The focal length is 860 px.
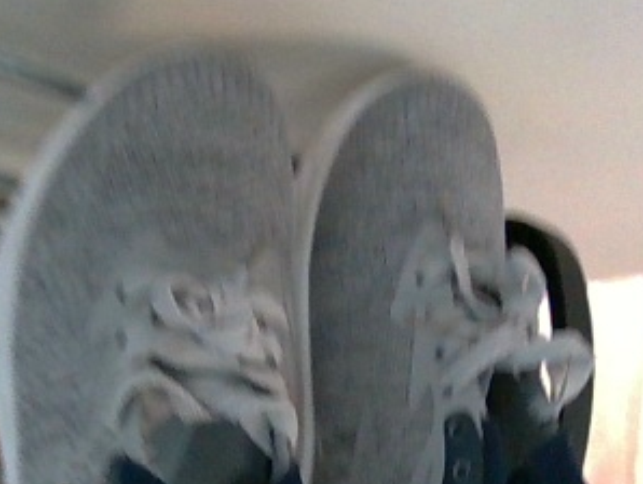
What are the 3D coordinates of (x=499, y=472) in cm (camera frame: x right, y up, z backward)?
(5.3, -6.8, -24.7)

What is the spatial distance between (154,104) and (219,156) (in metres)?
0.027

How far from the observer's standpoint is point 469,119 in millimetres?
326

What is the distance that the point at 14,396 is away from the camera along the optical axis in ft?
0.807

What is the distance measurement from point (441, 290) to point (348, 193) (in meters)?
0.049

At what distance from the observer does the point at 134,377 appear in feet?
0.720

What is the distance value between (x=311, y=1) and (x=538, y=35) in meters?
0.079

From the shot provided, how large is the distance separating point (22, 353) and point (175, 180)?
0.220ft

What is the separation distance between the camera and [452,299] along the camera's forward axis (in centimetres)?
28.4

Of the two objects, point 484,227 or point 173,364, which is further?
point 484,227

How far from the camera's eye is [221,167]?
268 mm

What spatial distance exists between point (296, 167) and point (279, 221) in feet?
0.172

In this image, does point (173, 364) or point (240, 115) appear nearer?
point (173, 364)

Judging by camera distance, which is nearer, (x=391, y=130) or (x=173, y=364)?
(x=173, y=364)

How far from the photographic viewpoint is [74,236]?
25.7cm

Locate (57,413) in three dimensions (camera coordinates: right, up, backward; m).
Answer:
(-0.073, -0.048, -0.238)

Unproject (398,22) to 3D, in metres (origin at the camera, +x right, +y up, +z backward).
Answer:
(0.027, 0.076, -0.312)

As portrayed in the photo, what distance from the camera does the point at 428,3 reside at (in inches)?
11.73

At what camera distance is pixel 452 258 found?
0.962ft

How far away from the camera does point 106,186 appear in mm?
262

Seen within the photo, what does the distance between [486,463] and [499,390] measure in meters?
0.031
